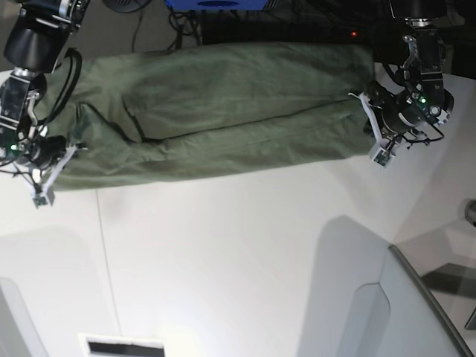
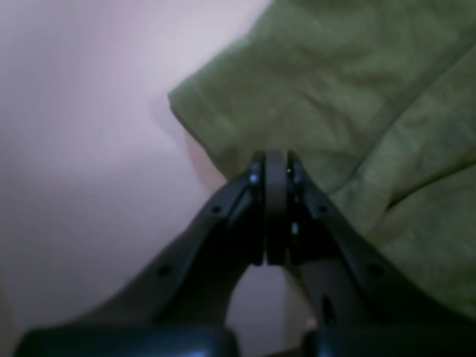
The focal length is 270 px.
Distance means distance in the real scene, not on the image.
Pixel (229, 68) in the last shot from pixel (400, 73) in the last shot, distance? 0.084 m
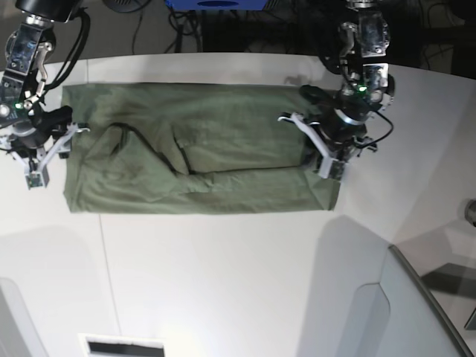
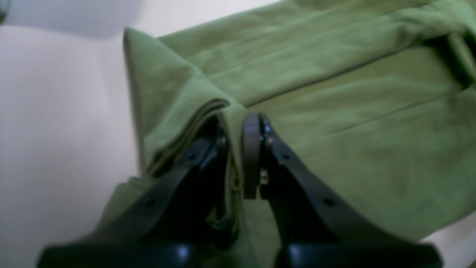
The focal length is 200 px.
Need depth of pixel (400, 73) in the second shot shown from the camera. 0.123 m
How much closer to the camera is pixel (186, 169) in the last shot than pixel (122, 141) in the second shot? 0.081 m
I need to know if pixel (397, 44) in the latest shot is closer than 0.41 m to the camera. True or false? True
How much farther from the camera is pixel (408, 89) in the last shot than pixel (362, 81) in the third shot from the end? 0.040 m
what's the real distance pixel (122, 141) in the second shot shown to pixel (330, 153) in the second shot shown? 0.114 m
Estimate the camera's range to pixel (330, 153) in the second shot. 0.135 m
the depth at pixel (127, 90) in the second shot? 0.151 m
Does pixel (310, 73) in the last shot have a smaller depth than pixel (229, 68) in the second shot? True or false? False
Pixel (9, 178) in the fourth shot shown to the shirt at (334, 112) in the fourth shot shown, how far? 0.280 m
